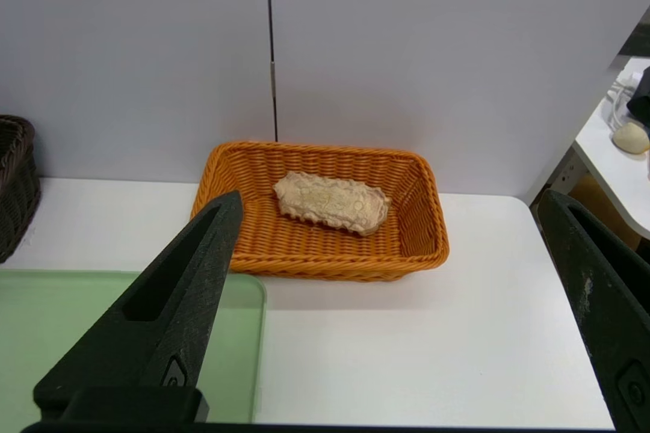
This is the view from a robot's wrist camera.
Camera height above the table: 44cm
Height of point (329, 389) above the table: 0cm
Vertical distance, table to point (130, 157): 5cm
